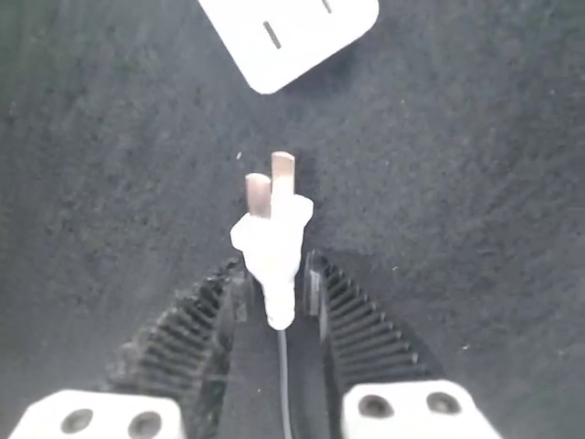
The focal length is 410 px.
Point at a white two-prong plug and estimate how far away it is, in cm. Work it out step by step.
Location: (269, 233)
Edges: (230, 232), (301, 244)
Size in pixels = sqrt((301 - 230)^2 + (244 - 232)^2) = 72 px
Real size: about 2.0 cm
Distance = focal length * real size / size in pixels = 410 * 2.0 / 72 = 11.4 cm
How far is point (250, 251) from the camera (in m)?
0.112
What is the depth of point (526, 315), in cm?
13.2
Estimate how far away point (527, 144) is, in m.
0.113
